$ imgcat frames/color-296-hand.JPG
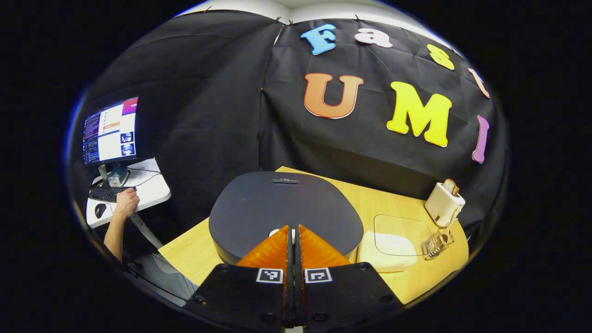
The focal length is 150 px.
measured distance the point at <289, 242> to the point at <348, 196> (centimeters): 49.9
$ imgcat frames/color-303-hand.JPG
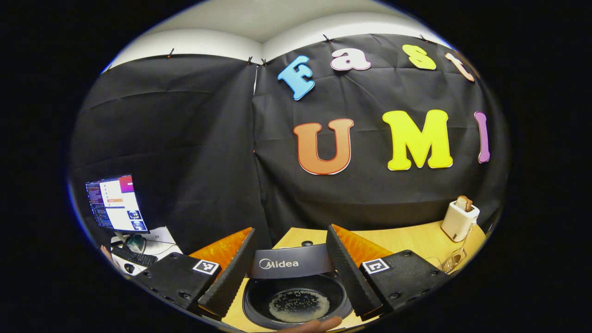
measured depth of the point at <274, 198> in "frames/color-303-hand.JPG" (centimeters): 76.9
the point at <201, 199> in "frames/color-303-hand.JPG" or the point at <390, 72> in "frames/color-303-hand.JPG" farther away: point at <201, 199> in "frames/color-303-hand.JPG"
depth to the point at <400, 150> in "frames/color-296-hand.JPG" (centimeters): 50.7
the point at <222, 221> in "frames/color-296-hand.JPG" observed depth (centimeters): 14.7
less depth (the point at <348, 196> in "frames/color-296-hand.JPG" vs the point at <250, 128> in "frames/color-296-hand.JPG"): point at <348, 196> in "frames/color-296-hand.JPG"
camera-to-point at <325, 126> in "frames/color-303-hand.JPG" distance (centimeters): 62.1
